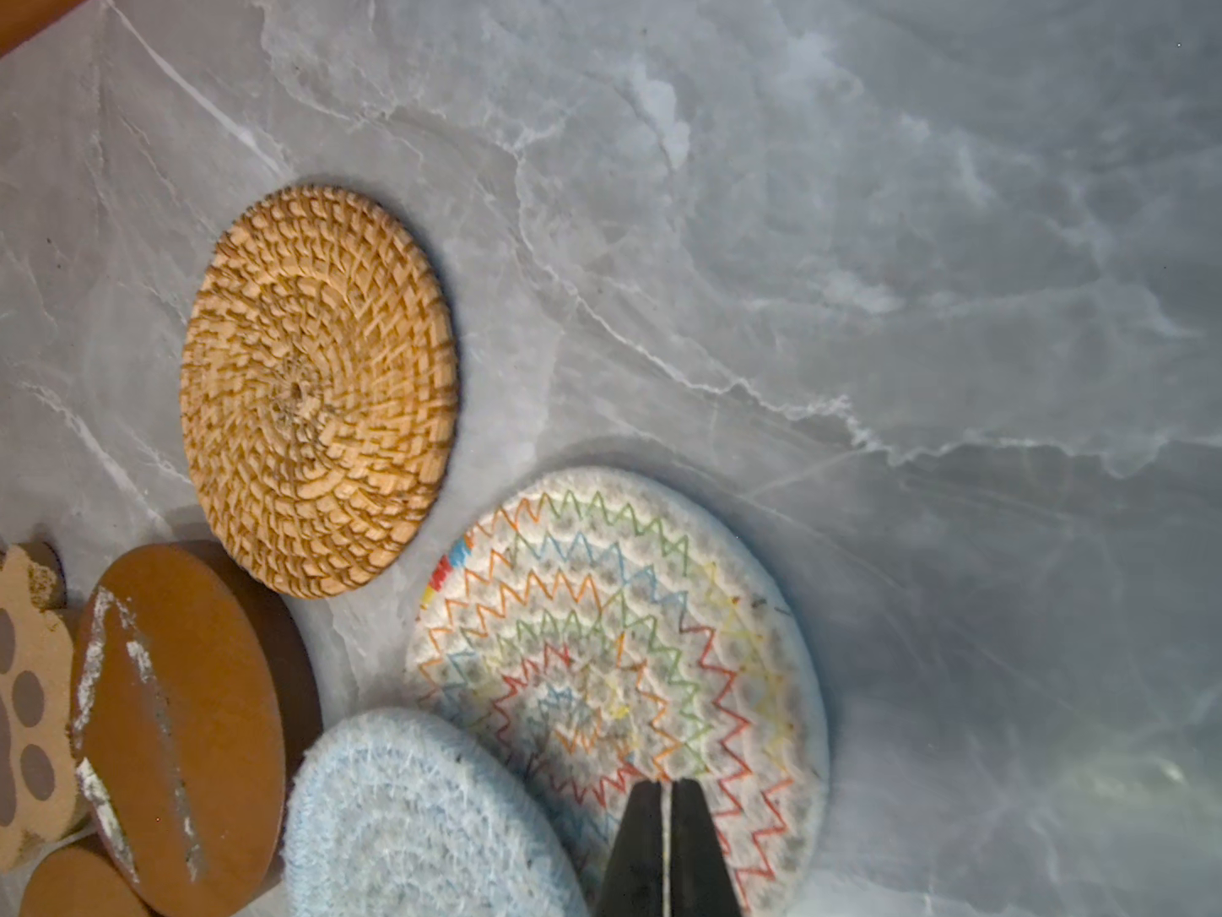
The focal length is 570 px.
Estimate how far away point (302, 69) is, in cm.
16.4
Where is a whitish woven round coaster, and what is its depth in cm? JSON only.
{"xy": [608, 646], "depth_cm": 12.6}
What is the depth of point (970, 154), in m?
0.101
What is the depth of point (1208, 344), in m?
0.089
